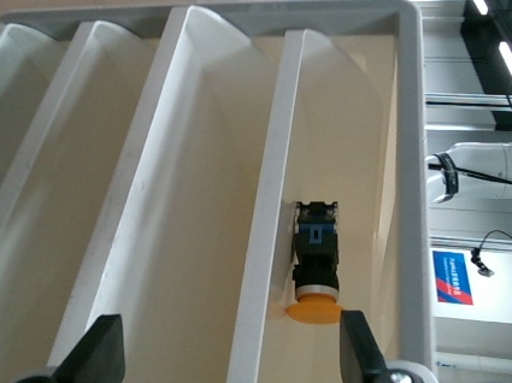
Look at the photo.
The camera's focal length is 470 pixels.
**Question:** How far in front of the end effector tip, along its axis, is the button at (313, 270)? In centimetres, please.
**Answer:** about 10.7cm

**Question:** How far sideways must you move the gripper to be aligned with the button at (313, 270)? In centimetres, please.
**Answer:** 4.0cm to the right

